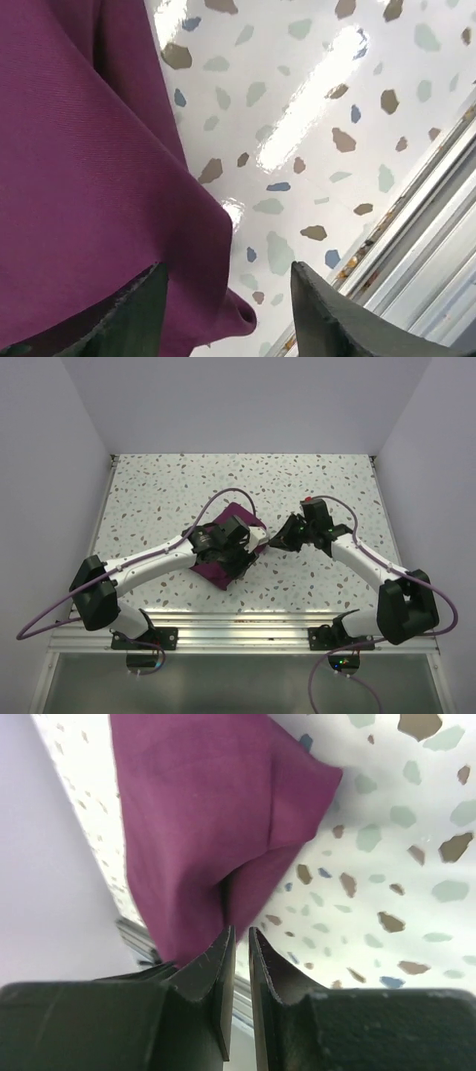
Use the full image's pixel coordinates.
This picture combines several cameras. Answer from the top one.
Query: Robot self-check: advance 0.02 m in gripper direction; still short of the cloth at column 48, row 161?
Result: Yes
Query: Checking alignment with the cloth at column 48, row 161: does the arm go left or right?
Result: Left
